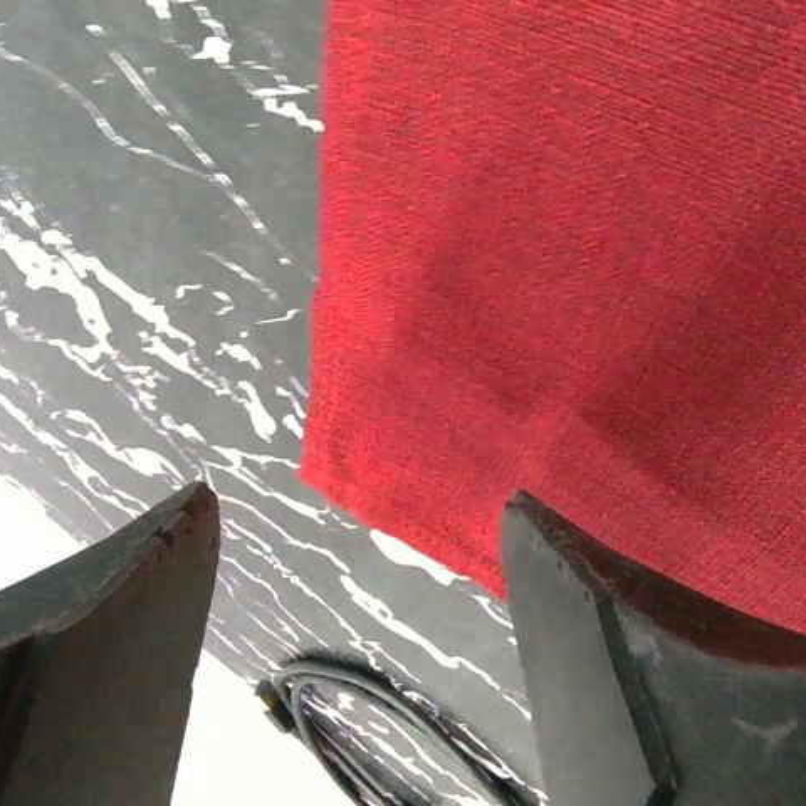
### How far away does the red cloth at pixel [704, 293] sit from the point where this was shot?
Estimated at 11.9 cm.

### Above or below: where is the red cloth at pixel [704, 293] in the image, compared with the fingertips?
The red cloth at pixel [704, 293] appears above the fingertips in the image.

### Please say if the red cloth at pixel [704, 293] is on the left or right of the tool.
I'm going with right.

